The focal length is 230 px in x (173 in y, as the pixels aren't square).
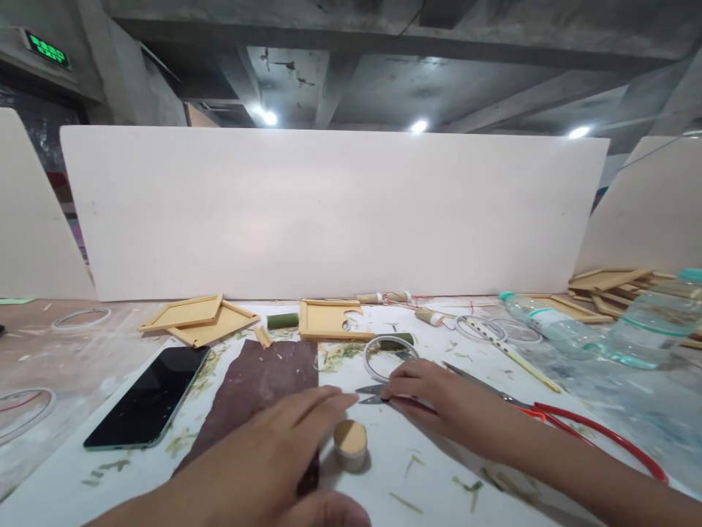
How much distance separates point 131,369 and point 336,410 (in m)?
0.345

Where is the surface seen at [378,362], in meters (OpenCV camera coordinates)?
(0.039, 0.206, 0.380)

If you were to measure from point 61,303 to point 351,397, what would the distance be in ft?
2.429

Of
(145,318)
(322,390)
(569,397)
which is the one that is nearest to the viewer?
(322,390)

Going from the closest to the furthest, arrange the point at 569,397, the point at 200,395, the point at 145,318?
1. the point at 200,395
2. the point at 569,397
3. the point at 145,318

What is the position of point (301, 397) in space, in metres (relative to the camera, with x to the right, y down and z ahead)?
(-0.048, 0.169, 0.218)

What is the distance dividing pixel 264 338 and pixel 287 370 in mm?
89

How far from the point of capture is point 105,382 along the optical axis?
28.8 cm

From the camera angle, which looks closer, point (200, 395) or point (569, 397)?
point (200, 395)

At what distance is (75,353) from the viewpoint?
1.098 feet

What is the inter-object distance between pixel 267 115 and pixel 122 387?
5.412 meters

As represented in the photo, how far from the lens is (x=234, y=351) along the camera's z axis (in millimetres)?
363

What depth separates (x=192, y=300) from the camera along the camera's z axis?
1.649ft

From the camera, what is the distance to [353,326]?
46.5 cm

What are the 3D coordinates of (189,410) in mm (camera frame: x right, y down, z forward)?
(-200, 241, 263)

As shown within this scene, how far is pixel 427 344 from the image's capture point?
44.5cm

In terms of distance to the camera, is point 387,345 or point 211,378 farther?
point 387,345

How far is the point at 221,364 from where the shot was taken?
0.334 m

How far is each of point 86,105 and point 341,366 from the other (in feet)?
10.326

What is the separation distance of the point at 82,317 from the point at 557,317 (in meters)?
0.962

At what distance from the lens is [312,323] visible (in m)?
0.448

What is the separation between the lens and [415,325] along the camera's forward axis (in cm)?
50.3
